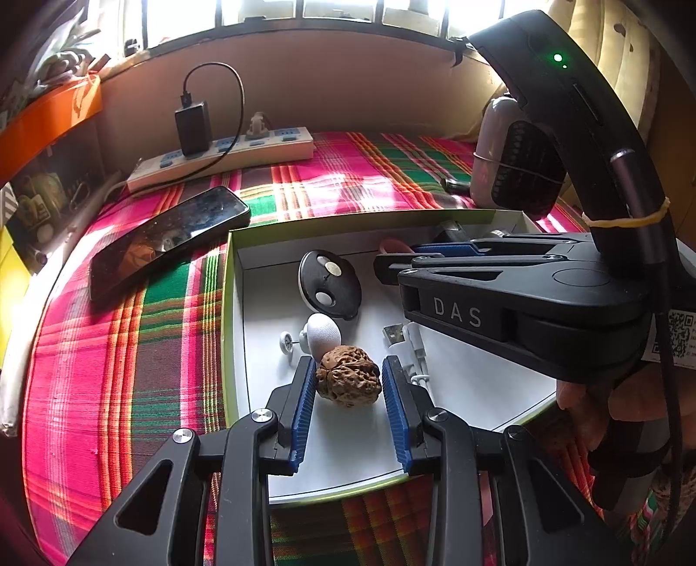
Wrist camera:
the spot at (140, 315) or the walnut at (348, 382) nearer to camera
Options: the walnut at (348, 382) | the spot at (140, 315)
the walnut at (348, 382)
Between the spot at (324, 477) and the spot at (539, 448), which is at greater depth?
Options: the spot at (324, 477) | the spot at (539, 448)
the spot at (324, 477)
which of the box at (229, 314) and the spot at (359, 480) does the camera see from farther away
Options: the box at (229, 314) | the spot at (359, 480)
the box at (229, 314)
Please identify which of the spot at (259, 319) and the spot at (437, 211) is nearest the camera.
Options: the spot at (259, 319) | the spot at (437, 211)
the spot at (259, 319)
